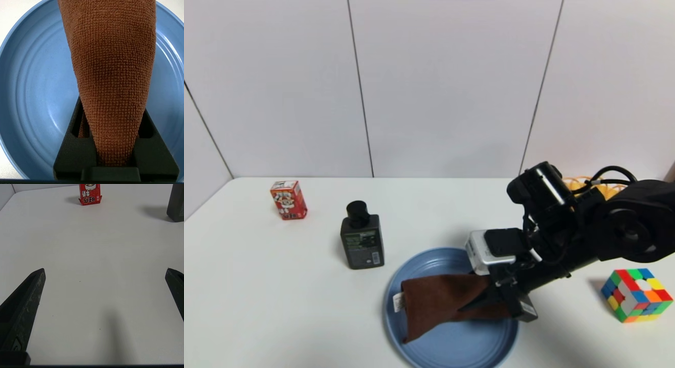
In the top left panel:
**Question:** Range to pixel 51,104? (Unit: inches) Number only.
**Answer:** 6.3

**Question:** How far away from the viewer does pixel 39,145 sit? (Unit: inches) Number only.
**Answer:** 5.8

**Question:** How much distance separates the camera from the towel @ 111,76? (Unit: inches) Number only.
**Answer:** 2.6

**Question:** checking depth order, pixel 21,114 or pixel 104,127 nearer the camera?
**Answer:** pixel 104,127

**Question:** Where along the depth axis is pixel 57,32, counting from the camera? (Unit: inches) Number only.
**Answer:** 6.6

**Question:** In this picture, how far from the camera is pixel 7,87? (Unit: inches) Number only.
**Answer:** 5.5

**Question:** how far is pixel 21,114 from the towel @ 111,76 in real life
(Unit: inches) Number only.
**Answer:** 4.3

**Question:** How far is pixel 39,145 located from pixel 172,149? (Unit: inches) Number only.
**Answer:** 5.2

